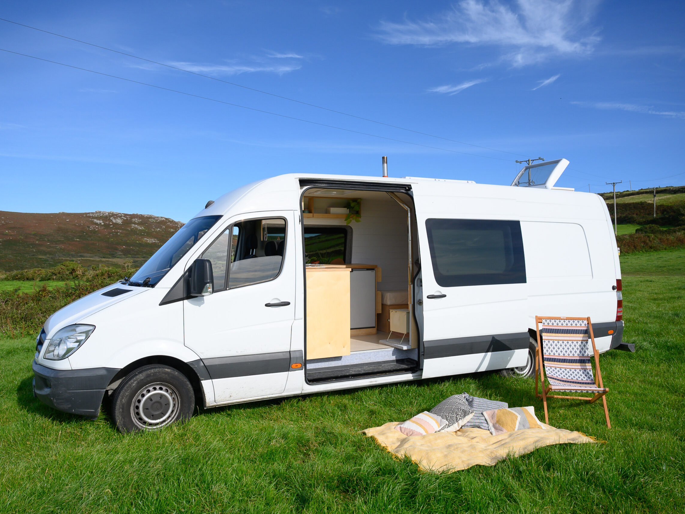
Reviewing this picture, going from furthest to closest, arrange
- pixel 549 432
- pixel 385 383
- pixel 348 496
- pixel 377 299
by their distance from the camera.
pixel 377 299 > pixel 385 383 > pixel 549 432 > pixel 348 496

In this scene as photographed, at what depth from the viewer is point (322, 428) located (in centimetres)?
436

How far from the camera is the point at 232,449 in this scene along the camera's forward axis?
382 centimetres

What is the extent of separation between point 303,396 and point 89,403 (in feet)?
7.41

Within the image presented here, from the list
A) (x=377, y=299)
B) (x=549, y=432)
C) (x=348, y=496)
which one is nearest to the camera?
(x=348, y=496)

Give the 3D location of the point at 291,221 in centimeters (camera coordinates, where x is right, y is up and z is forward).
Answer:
(-55, 38, 496)

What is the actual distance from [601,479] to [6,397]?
618cm

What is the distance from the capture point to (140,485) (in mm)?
3101

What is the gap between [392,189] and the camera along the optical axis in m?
5.53

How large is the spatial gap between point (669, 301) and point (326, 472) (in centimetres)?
1411

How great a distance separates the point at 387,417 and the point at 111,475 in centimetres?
258

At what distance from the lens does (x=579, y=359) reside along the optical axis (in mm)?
5427

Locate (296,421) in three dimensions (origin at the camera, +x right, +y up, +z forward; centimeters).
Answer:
(-46, -165, 466)

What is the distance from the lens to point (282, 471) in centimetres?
343

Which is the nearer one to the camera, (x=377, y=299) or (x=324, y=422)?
(x=324, y=422)

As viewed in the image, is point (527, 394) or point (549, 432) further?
point (527, 394)

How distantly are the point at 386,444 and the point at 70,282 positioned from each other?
35.0 feet

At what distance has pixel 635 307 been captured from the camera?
497 inches

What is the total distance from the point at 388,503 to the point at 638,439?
252cm

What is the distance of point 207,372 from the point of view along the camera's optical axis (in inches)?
175

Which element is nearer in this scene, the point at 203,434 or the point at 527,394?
the point at 203,434

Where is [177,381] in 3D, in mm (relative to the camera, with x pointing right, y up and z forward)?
(-1542, -1162, 4360)

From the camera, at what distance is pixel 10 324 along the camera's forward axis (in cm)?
1011
